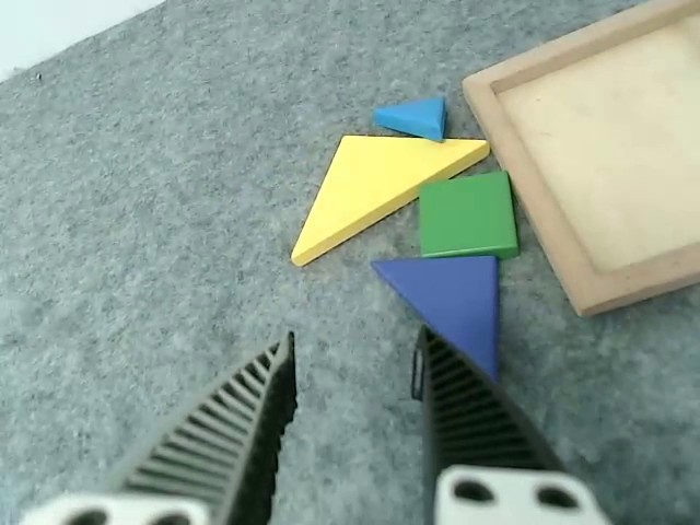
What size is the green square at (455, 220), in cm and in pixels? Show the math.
Real size ≈ 3.3 cm
Edge pixels: (420, 225), (513, 213)
Apparent size = sqrt((513 - 420)^2 + (225 - 213)^2) = 94 px
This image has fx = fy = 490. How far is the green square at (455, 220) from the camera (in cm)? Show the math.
Depth = focal length * real size / apparent size = 490 * 3.3 / 94 = 17.2 cm
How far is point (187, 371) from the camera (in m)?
0.20
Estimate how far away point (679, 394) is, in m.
0.14
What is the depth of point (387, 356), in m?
0.17
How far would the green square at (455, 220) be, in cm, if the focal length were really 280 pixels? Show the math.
Depth = focal length * real size / apparent size = 280 * 3.3 / 94 = 9.8 cm
